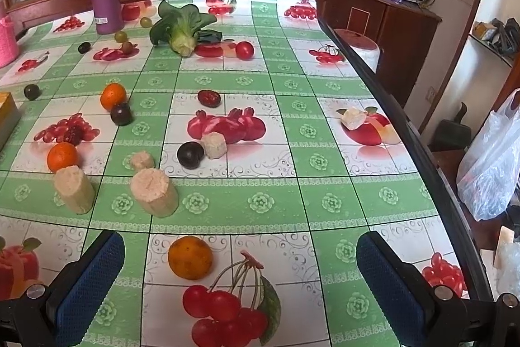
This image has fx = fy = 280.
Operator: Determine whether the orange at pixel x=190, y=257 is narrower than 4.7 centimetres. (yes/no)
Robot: Yes
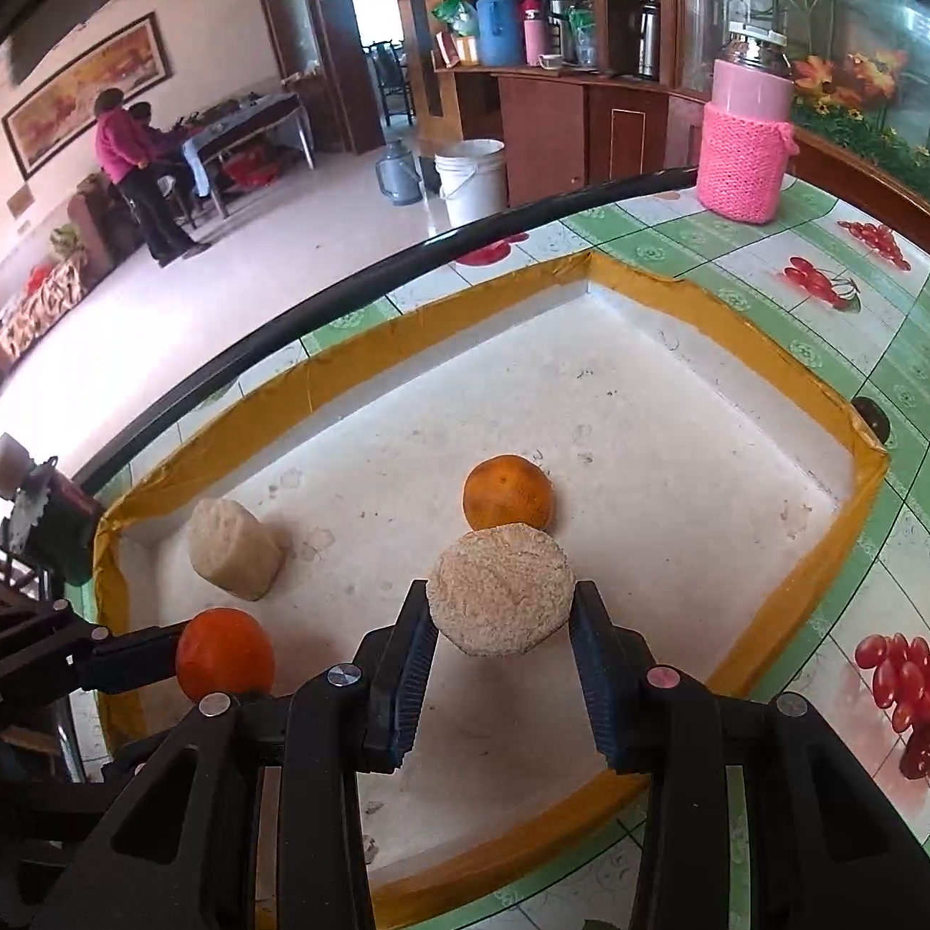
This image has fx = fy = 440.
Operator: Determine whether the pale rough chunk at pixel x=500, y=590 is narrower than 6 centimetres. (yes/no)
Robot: Yes
